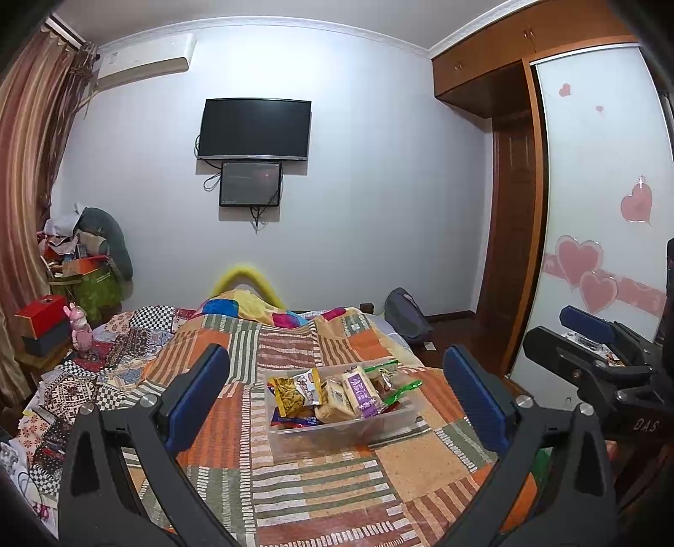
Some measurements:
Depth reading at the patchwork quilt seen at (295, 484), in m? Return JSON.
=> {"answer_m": 0.28}
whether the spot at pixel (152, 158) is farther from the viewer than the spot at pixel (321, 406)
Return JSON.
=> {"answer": true}
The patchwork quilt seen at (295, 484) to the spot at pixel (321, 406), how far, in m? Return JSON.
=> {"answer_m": 0.13}
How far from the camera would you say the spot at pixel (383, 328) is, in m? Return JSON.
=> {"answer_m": 0.94}
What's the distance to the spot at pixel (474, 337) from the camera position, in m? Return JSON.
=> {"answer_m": 2.02}
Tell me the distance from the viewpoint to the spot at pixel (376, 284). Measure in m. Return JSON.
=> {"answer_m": 1.99}
